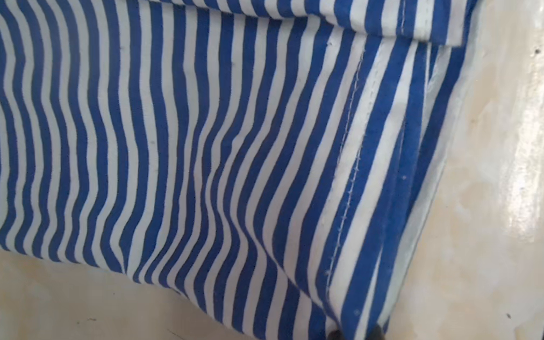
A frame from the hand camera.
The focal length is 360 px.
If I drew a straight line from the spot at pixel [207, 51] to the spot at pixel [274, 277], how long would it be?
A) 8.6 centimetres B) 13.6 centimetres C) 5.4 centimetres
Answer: A
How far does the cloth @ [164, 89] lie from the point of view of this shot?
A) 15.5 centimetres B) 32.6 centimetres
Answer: A
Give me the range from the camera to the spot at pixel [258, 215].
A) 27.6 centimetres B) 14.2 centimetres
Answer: B
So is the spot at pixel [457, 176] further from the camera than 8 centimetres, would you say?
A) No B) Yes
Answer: B
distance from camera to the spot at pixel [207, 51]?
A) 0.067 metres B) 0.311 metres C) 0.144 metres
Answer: C
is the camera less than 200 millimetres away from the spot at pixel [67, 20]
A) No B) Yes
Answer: B
